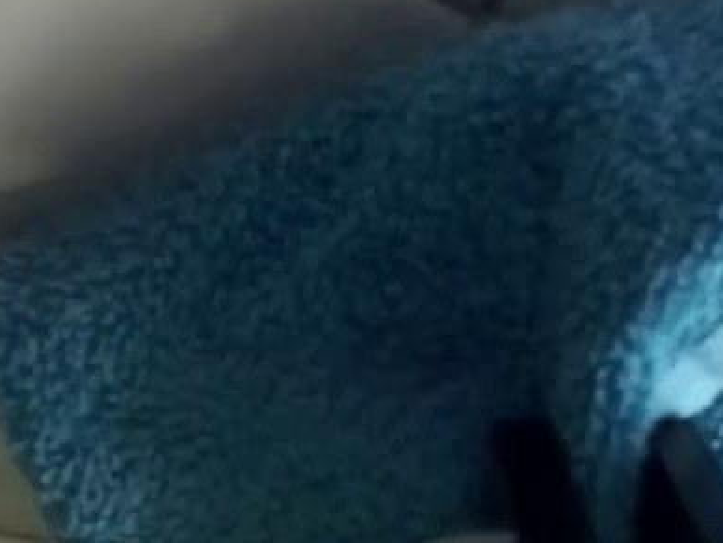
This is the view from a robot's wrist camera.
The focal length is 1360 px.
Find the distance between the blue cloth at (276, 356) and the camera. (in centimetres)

17.6 centimetres

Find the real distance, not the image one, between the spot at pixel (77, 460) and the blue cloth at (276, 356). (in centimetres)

3.1 centimetres

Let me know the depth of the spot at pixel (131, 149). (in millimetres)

183 millimetres

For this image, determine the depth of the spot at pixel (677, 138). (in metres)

0.156 metres

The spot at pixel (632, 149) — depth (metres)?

0.157 metres

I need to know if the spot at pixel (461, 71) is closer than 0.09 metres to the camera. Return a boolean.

false

